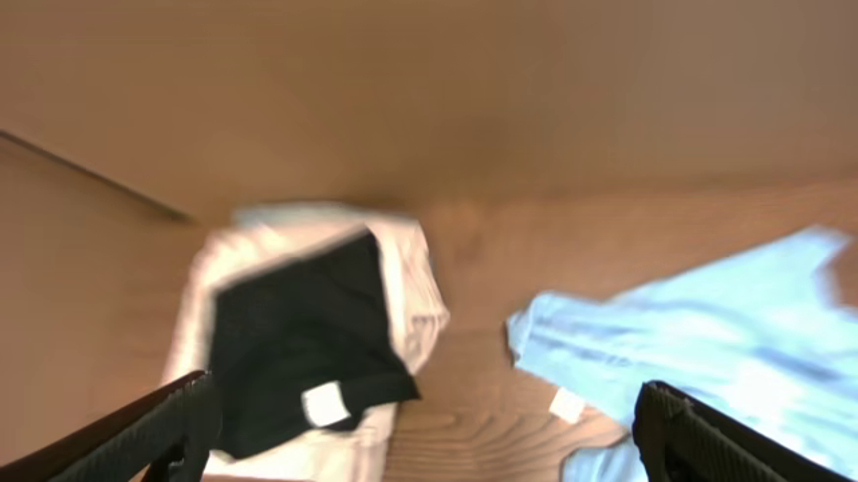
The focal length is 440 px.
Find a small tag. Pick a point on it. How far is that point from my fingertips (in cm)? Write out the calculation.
Where the fingertips would meet: at (426, 395), depth: about 9.5 cm
Small tag: at (326, 410), depth: about 37.2 cm
Forward = object depth - fingertip depth = 37.2 - 9.5 = 27.7 cm
Right of the fingertips: about -8.9 cm
Down from the fingertips: about 11.1 cm
Distance = sqrt(forward^2 + right^2 + down^2) = sqrt(27.7^2 + (-8.9)^2 + 11.1^2) = 31.1 cm
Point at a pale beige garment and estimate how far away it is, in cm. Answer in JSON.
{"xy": [326, 455], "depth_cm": 39.1}
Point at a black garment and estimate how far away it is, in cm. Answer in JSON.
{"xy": [302, 339], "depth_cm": 39.4}
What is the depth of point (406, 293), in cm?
44.7
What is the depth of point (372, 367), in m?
0.379
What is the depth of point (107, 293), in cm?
57.8
